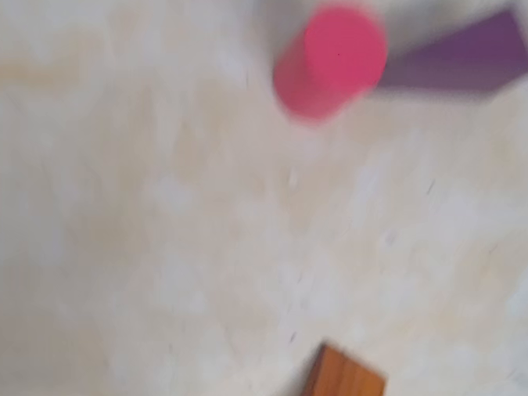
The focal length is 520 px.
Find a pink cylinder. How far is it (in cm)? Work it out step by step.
Location: (327, 70)
Edge pixels: (296, 37), (365, 91)
Span in the image = sqrt((365 - 296)^2 + (91 - 37)^2) = 88 px
Physical span ≈ 2.8 cm
Depth = focal length * physical span / span in the image = 520 * 2.8 / 88 = 16.5 cm
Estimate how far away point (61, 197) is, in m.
0.179
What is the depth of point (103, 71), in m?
0.184
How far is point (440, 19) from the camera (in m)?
0.215
